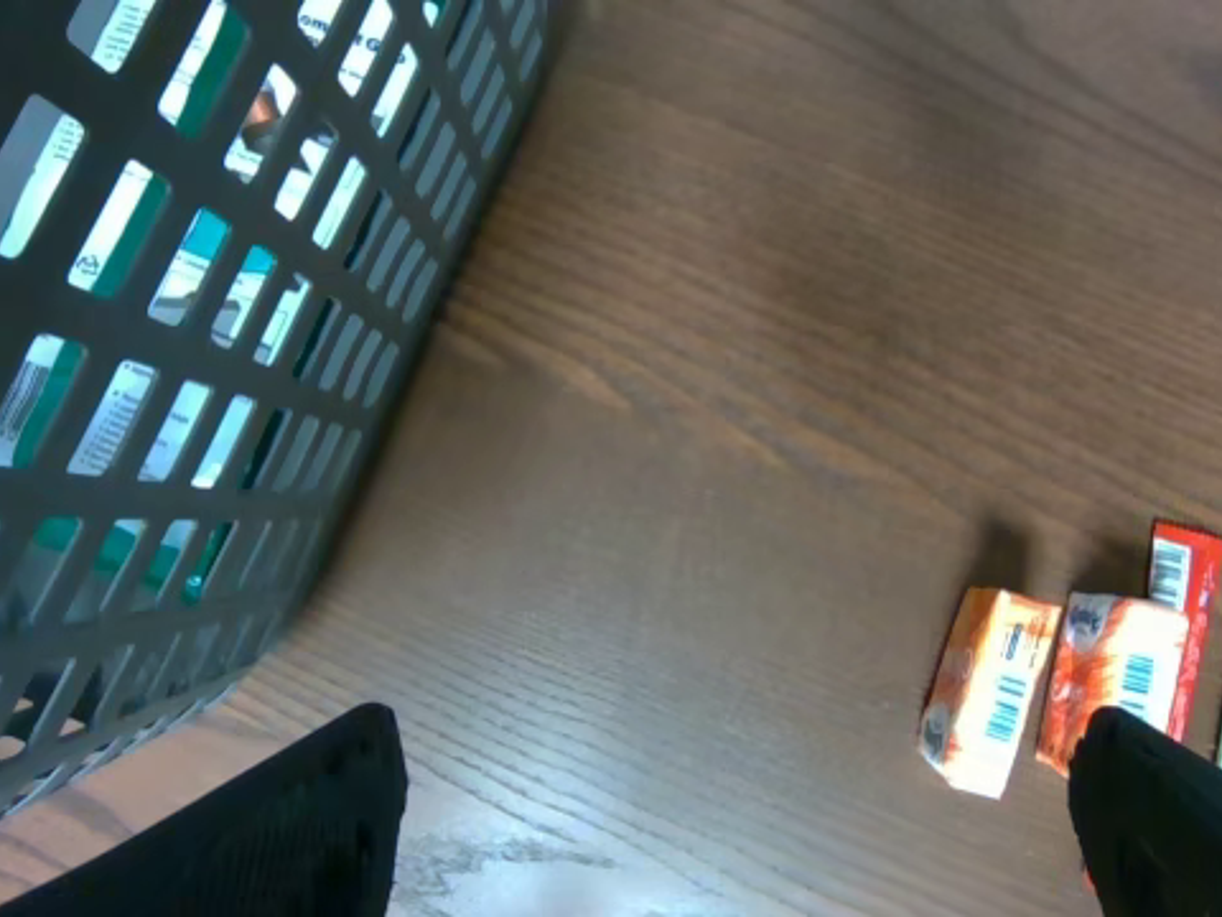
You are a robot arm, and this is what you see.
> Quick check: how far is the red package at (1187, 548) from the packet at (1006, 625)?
~0.112 m
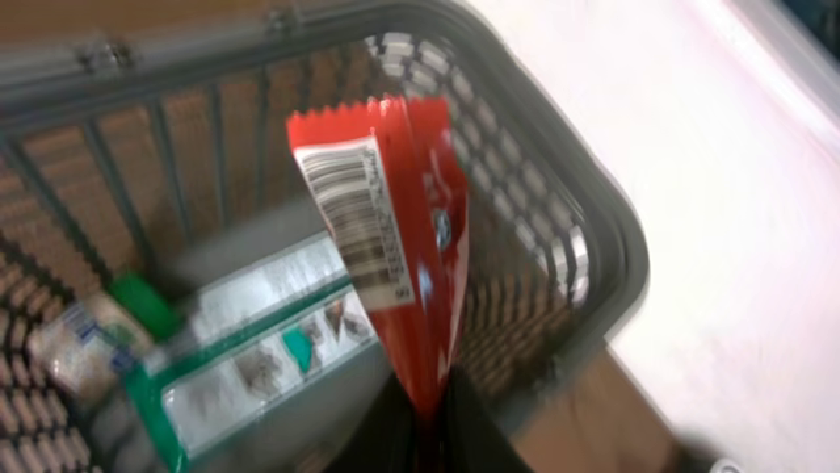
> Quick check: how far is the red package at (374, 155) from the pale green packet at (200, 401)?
~0.387 m
